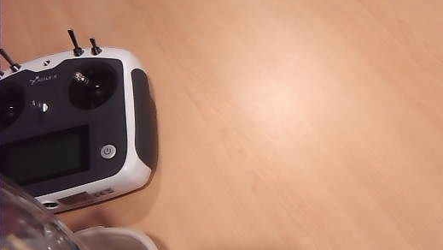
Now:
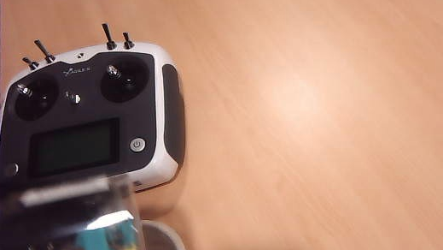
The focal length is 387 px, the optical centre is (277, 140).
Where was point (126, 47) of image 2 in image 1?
[94, 53]
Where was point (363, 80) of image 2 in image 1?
[333, 80]
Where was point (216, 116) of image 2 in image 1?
[188, 119]
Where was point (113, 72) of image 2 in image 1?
[81, 78]
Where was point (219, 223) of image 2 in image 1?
[195, 227]
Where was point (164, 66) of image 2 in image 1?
[133, 71]
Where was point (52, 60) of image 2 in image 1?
[17, 68]
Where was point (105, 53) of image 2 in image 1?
[72, 60]
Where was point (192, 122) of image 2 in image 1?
[164, 127]
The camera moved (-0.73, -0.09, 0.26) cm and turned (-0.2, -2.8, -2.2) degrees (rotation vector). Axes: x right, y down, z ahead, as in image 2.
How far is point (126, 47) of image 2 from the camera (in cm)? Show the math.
Match in image 1: (94, 53)
Lens distortion: small
Without the rotation = (94, 53) rotated by (0.2, 2.8, 2.2) degrees = (120, 47)
Shift in x = 120 − 126 = -6 px, too small to triangulate
Estimated depth ≈ 37.4 cm
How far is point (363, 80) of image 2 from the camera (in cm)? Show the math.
Match in image 1: (333, 80)
Lens distortion: small
Without the rotation = (333, 80) rotated by (0.2, 2.8, 2.2) degrees = (355, 81)
Shift in x = 355 − 363 = -8 px, too small to triangulate
Estimated depth ≈ 38.5 cm
